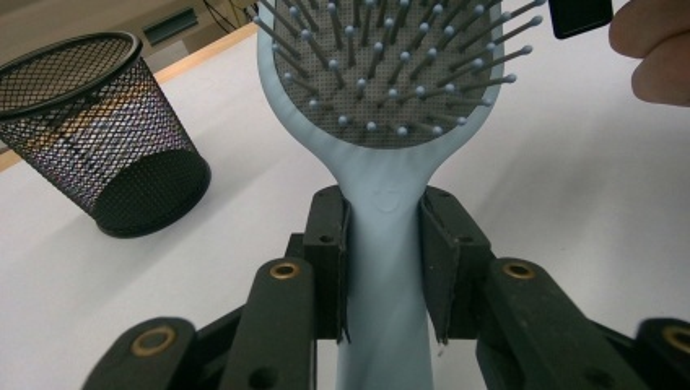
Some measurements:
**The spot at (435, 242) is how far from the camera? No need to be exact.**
Approx. 0.08 metres

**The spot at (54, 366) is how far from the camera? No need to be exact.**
Approx. 0.17 metres

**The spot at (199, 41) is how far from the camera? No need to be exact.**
Approx. 1.44 metres

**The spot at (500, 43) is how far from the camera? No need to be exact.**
Approx. 0.08 metres

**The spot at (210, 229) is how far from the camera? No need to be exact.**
Approx. 0.22 metres

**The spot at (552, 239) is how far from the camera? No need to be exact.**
Approx. 0.18 metres

